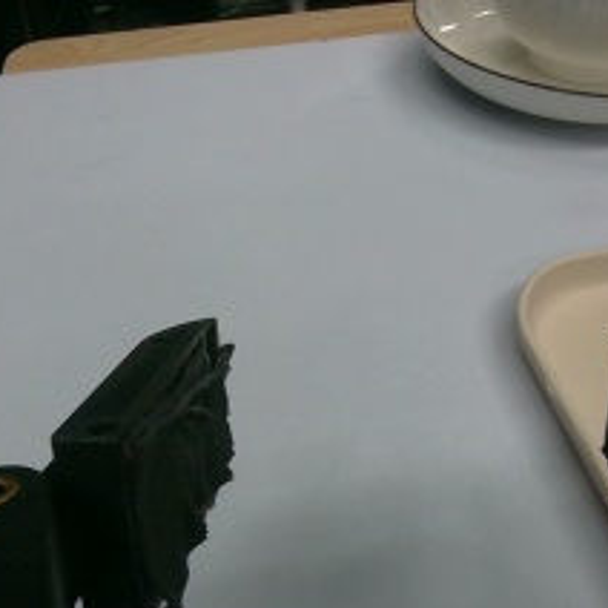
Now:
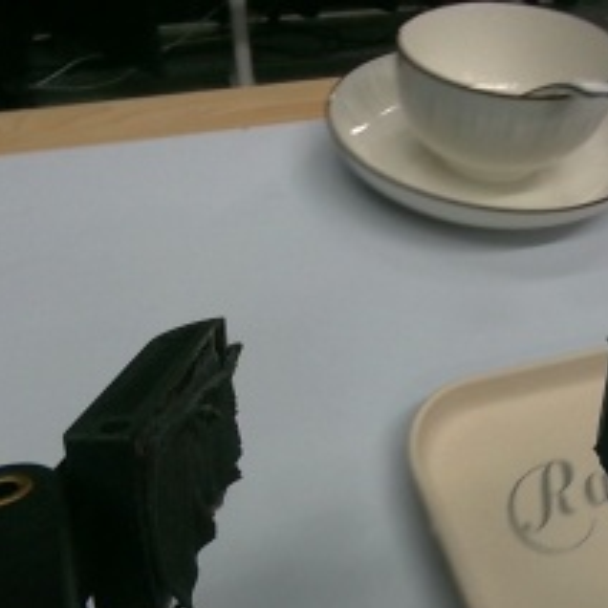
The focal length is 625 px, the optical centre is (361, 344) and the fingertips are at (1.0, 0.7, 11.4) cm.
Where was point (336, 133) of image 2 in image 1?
[424, 29]
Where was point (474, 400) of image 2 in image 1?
[577, 281]
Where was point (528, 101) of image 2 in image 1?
out of view
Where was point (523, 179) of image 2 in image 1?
out of view
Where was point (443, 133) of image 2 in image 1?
[541, 23]
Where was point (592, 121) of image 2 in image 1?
out of view
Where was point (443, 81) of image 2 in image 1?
out of view
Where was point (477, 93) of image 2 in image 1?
out of view
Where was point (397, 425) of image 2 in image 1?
[502, 307]
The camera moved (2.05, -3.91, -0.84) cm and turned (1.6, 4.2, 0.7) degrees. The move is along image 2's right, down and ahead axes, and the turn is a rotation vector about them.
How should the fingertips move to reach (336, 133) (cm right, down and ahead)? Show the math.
Same point in image 1: (424, 29)
Lens distortion: small
With the camera's turn undone = (424, 29) rotated by (-1.6, -4.2, -0.7) degrees = (374, 51)
Parallax in y = 51 − 133 = -82 px
Pixels from centre = 51 − 344 = -293 px
Depth = (focal length × move down − pixels from centre × move ahead) / parallax = (625 × (-3.91) − (-293) × (-0.84)) / (-82) = (-2443.75 − 246.12) / (-82) = -2689.87 / (-82) = 32.8 cm
Right of the camera = (x − centre x) × depth / focal length = (336 − 361) × 32.8 / 625 = -1.3 cm
Down from the camera = (y − centre y) × depth / focal length = (133 − 344) × 32.8 / 625 = -11.1 cm
Offset = (right, down, depth) − fingertips = (-1.3, -11.1, 32.8) − (1.0, 0.7, 11.4) = (-2.3, -11.8, 21.4) cm
Between the fingers? no
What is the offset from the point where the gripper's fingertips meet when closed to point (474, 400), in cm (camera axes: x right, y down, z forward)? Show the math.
Same point in image 1: (577, 281)
Lens distortion: small
With the camera's turn undone = (577, 281) rotated by (-1.6, -4.2, -0.7) degrees = (526, 297)
Parallax in y = 297 − 400 = -103 px
Pixels from centre = 297 − 344 = -47 px
Depth = (focal length × move down − pixels from centre × move ahead) / parallax = (625 × (-3.91) − (-47) × (-0.84)) / (-103) = (-2443.75 − 39.48) / (-103) = -2483.23 / (-103) = 24.1 cm
Right of the camera = (x − centre x) × depth / focal length = (474 − 361) × 24.1 / 625 = 4.4 cm
Down from the camera = (y − centre y) × depth / focal length = (400 − 344) × 24.1 / 625 = 2.2 cm
Offset = (right, down, depth) − fingertips = (4.4, 2.2, 24.1) − (1.0, 0.7, 11.4) = (3.4, 1.5, 12.7) cm
Between the fingers? no
